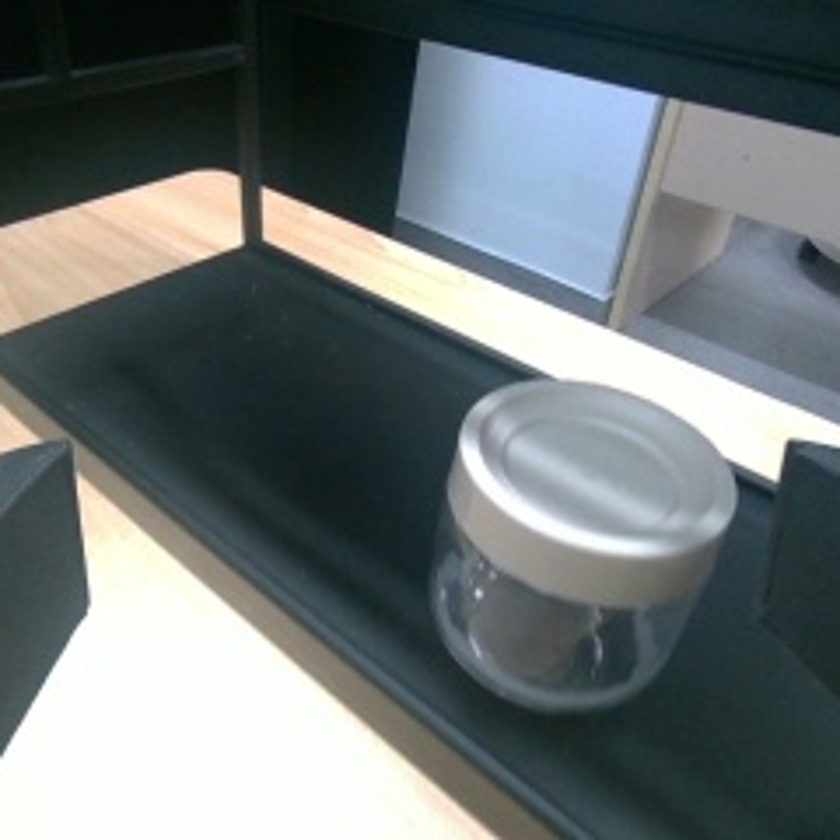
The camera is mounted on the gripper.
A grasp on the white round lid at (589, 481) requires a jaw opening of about 3 inches.
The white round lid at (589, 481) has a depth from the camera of 8 inches.
